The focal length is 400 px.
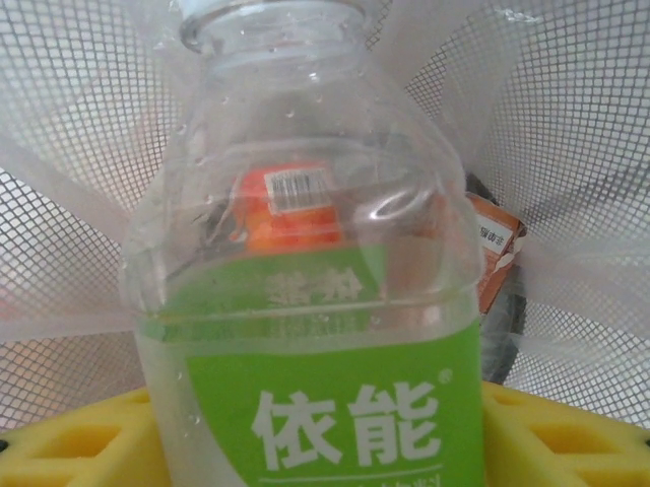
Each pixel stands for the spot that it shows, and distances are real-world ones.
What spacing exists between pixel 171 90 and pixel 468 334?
0.127 metres

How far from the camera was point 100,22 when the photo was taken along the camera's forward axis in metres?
0.105

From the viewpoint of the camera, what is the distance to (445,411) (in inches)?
2.41

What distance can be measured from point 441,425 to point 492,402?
2.3 centimetres

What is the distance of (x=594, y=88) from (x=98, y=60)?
155 millimetres

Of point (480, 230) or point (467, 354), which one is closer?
point (467, 354)

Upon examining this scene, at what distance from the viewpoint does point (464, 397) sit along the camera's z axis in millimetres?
64

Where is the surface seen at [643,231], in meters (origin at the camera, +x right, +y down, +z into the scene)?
(0.113, -0.006, 0.140)

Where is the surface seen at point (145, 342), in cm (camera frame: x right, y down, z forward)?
(-2.9, 1.5, 6.4)

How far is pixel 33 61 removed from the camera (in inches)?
4.09

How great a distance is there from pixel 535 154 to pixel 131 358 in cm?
20.9

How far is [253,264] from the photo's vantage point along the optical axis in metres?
0.062

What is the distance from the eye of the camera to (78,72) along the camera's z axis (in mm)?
115

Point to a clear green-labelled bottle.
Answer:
(316,336)

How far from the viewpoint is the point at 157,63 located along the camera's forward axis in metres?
0.125

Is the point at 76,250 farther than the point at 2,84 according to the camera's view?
Yes

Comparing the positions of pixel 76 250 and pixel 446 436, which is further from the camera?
pixel 76 250

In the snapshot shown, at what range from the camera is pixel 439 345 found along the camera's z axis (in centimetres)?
6.1
